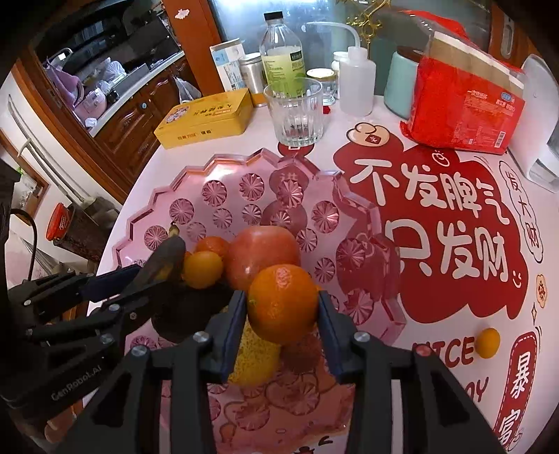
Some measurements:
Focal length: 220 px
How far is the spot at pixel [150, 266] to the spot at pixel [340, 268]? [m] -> 0.154 metres.
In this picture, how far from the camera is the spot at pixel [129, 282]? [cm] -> 13.7 centimetres.
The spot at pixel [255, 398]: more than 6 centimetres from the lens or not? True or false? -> True.
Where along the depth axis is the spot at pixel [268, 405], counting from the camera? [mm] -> 135 millimetres.
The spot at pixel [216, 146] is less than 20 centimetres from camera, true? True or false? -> False.
